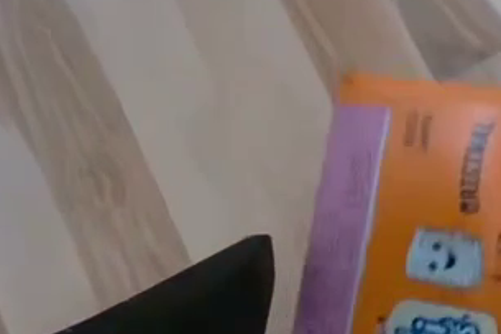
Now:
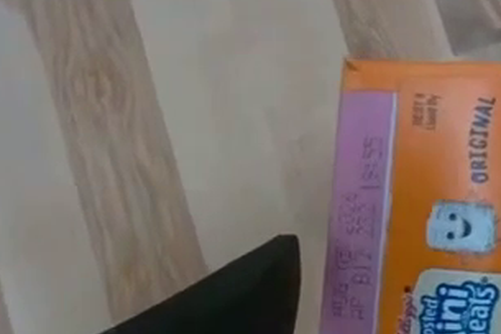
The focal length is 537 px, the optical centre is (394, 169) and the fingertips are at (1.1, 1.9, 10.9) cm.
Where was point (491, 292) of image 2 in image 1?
[471, 331]
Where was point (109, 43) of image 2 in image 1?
[102, 141]
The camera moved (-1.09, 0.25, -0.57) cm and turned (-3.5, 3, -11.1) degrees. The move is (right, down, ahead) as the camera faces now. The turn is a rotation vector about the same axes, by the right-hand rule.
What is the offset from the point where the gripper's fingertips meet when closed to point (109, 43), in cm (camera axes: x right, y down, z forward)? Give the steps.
In image 1: (102, 141)
Lens distortion: small
With the camera's turn undone = (102, 141) rotated by (3.5, -3, 11.1) degrees = (77, 46)
Shift in x = 77 − 109 = -32 px
Pixels from centre = 77 − 394 = -317 px
Depth = (focal length × move right − pixels from centre × move ahead) / shift = (537 × (-1.09) − (-317) × (-0.57)) / (-32) = (-585.33 − 180.69) / (-32) = -766.02 / (-32) = 23.9 cm
Right of the camera = (x − centre x) × depth / focal length = (109 − 394) × 23.9 / 537 = -12.7 cm
Down from the camera = (y − centre y) × depth / focal length = (43 − 169) × 23.9 / 537 = -5.6 cm
Offset = (right, down, depth) − fingertips = (-12.7, -5.6, 23.9) − (1.1, 1.9, 10.9) = (-13.8, -7.5, 13.0) cm
Between the fingers? no
